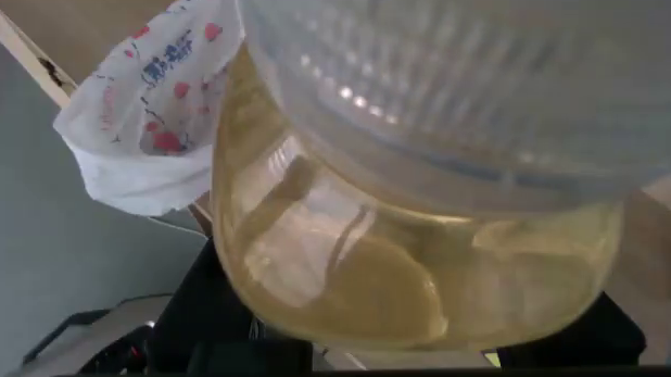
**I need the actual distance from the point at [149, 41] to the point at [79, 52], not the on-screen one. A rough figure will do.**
about 11 inches

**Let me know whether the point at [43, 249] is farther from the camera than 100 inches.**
no

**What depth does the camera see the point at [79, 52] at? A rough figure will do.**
about 25 inches

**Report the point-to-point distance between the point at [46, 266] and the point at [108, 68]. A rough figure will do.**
about 41 inches

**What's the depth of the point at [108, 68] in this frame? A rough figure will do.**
about 17 inches

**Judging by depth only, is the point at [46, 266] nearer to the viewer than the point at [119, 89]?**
no

